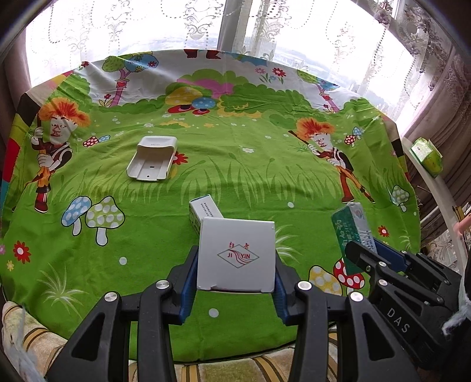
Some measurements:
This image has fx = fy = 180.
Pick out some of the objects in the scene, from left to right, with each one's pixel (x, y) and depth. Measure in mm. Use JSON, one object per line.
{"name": "white plastic holder", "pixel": [152, 160], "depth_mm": 254}
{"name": "small white box", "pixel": [200, 207], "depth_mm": 187}
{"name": "small white box", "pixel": [234, 255], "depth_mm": 91}
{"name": "green tissue pack", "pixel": [350, 223], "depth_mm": 149}

